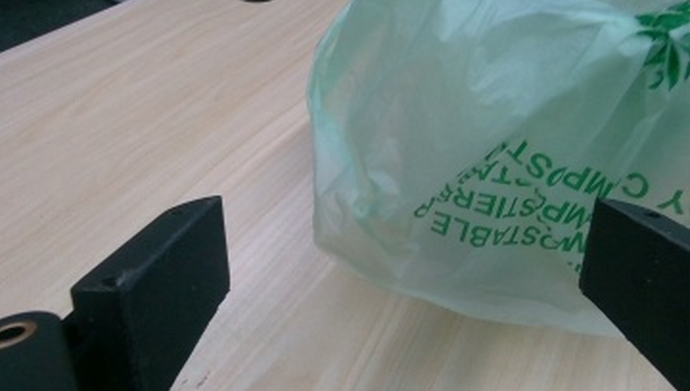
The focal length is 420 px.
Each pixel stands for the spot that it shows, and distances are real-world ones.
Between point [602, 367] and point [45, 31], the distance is 2058 mm.
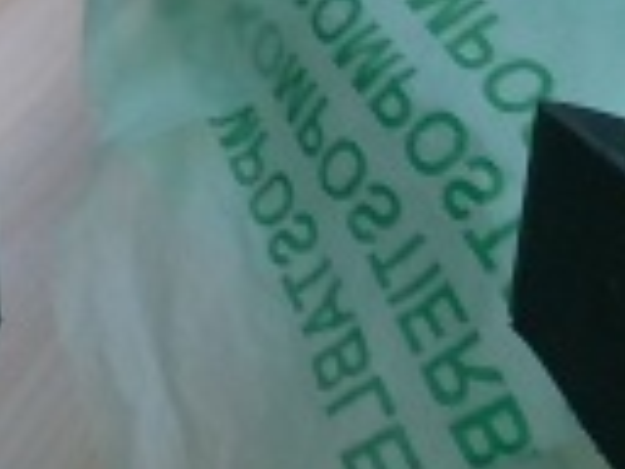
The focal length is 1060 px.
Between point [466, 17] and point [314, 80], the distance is 23 mm.
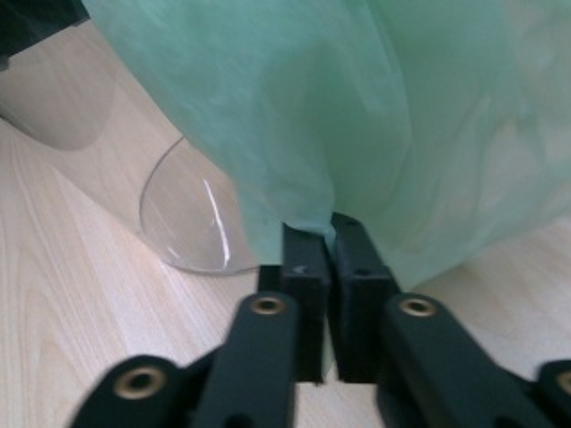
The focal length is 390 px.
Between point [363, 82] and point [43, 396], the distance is 198 mm.
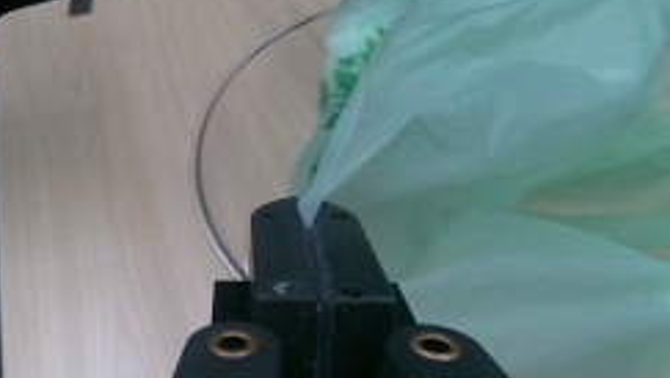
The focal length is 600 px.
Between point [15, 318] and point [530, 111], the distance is 297 mm.
